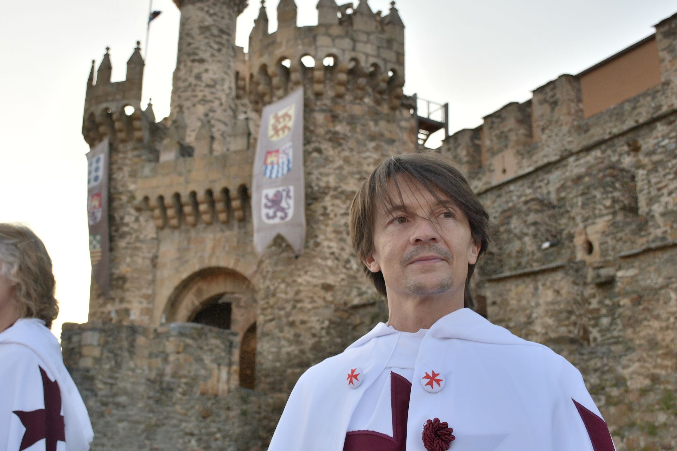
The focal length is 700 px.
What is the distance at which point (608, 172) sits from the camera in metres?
11.6

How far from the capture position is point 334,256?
12.3m

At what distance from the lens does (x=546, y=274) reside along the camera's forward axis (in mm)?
10367

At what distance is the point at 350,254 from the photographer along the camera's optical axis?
12.3 metres

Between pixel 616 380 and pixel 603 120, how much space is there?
1069 centimetres

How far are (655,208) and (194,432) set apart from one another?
33.1 ft

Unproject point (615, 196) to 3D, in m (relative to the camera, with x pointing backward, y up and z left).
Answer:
(-11.27, 0.46, -4.36)

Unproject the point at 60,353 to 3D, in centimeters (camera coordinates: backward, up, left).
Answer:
(-335, -62, 134)

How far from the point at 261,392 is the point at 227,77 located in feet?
36.1

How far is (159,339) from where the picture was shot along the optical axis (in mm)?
8681

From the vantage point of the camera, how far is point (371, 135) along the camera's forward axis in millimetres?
13234

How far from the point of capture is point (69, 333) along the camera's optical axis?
7890 mm

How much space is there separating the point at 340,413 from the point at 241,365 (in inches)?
596

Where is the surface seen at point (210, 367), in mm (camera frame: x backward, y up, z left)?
(-8845, -1797, 1619)

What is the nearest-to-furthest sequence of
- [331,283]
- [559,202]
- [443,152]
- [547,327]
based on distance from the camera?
[547,327] → [331,283] → [559,202] → [443,152]

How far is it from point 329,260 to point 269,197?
1569 millimetres

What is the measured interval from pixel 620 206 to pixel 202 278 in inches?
318

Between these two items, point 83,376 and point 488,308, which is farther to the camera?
point 488,308

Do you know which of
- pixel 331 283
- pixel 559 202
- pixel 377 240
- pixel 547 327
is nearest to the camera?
pixel 377 240

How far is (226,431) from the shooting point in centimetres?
885

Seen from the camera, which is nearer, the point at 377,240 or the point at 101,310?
the point at 377,240

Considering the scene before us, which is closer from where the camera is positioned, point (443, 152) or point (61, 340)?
point (61, 340)

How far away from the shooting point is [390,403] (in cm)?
184
